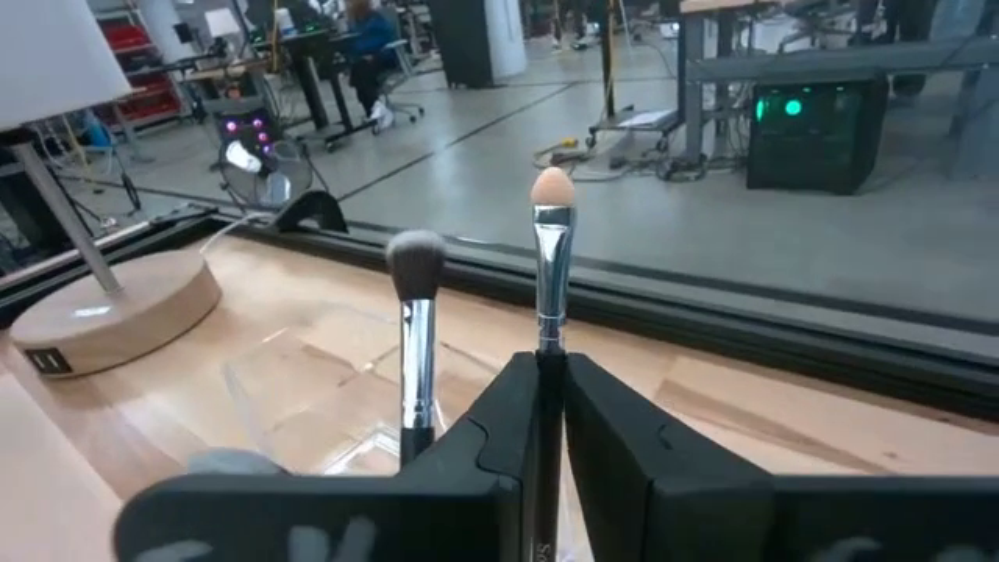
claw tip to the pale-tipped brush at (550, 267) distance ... 22 mm.
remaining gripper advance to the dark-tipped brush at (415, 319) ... 67 mm.
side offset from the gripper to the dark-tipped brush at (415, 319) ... Left: 40 mm.
